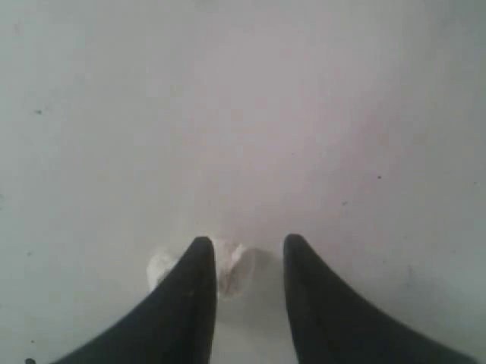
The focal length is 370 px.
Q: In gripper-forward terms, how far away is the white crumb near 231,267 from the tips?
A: 1.8cm
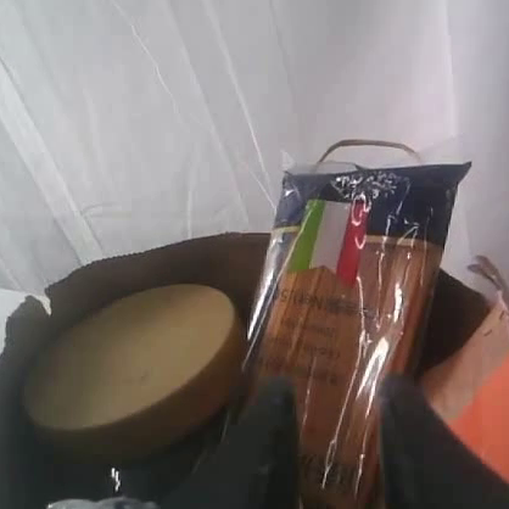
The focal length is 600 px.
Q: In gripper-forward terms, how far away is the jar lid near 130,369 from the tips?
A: 11.6cm
